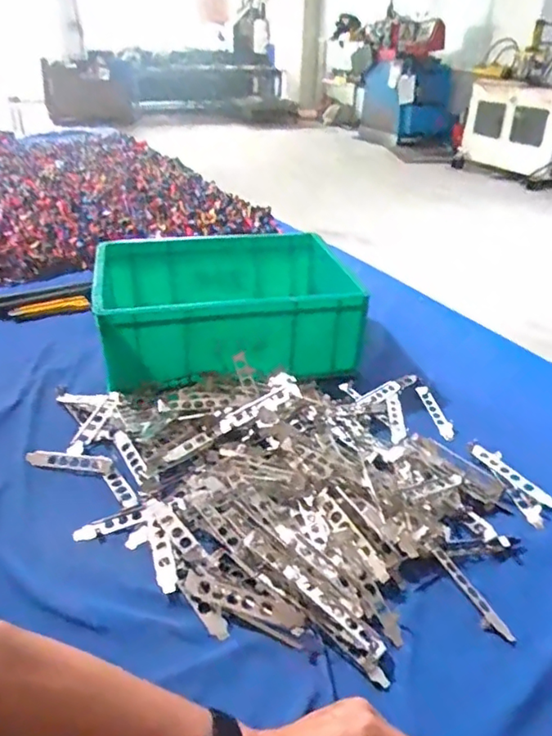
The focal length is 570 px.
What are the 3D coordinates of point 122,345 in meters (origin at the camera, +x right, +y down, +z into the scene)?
(-0.221, -0.033, 0.824)

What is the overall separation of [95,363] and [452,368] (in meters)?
0.61

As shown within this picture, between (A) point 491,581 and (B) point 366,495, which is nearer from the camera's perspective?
(A) point 491,581

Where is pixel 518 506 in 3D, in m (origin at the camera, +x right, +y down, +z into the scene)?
(0.287, 0.163, 0.681)

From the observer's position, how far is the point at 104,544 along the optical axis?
0.61m

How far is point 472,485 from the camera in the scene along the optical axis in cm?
69.1

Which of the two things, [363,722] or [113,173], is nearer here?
[363,722]

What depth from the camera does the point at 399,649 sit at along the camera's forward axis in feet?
1.69

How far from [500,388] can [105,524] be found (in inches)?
25.92

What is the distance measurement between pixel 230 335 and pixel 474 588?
48.0 cm

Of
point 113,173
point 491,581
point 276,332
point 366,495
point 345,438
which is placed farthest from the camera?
point 113,173

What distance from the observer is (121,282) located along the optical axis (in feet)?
3.78

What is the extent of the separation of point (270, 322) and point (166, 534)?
0.38 meters

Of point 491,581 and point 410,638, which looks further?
point 491,581

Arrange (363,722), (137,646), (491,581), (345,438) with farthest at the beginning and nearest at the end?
(345,438)
(491,581)
(137,646)
(363,722)

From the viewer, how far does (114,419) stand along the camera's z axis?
0.79 m

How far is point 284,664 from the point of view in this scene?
1.652ft

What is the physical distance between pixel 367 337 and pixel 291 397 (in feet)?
1.34

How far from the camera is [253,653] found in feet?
1.68

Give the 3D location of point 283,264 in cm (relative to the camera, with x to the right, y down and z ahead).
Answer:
(1.5, -20.8, 114.8)

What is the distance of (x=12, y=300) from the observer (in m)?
1.11

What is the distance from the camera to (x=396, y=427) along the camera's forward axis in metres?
0.83

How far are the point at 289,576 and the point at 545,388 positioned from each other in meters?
0.56
